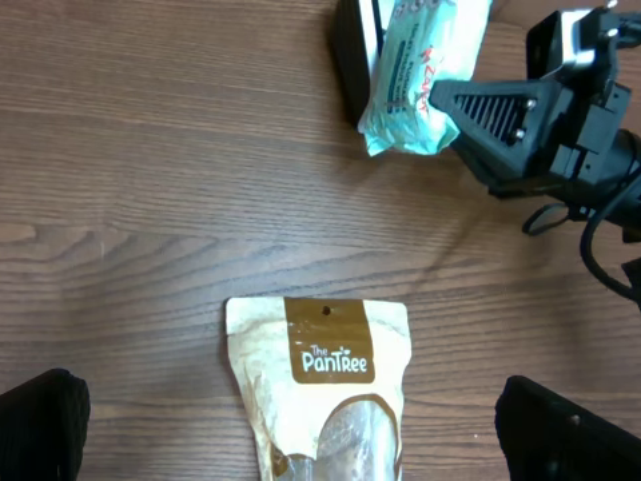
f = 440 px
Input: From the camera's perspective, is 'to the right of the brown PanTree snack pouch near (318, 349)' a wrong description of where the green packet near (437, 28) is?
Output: No
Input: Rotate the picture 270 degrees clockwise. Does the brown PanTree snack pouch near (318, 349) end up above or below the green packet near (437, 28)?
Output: Below
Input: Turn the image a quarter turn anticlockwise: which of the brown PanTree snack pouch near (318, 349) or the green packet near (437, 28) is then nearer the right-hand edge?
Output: The brown PanTree snack pouch
